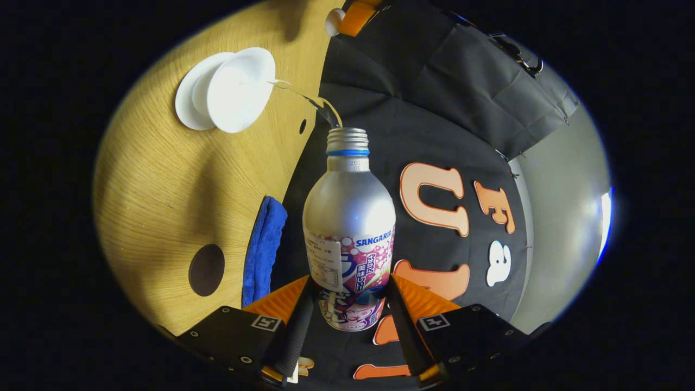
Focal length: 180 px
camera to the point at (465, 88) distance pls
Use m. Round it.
About 0.46 metres.

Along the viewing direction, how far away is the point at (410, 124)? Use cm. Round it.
About 60 centimetres.

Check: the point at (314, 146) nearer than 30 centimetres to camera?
No.

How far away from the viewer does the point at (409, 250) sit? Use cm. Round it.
About 47 centimetres.

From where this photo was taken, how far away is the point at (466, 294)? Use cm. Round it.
About 42 centimetres.

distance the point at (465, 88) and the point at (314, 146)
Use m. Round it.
About 0.71 metres.

